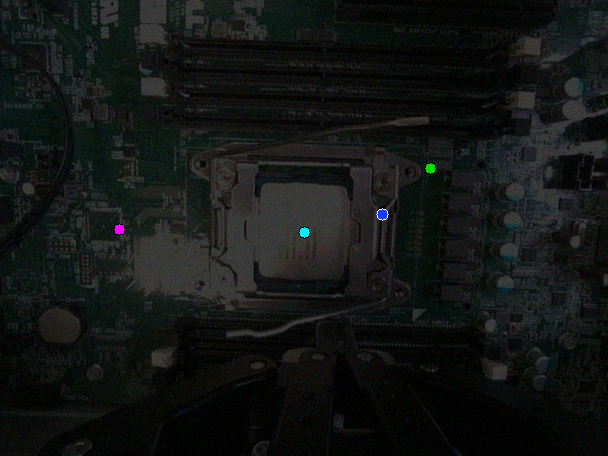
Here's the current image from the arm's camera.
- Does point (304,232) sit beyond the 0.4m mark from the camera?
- No.
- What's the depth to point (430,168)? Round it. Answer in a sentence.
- Point (430,168) sits about 0.17m away.
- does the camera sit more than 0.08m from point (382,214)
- Yes.
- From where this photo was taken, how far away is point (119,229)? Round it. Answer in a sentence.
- I'd estimate 0.17m.
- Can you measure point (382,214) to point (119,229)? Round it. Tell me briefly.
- roughly 0.12m
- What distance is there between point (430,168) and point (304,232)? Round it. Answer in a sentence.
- It comes to 0.06m.
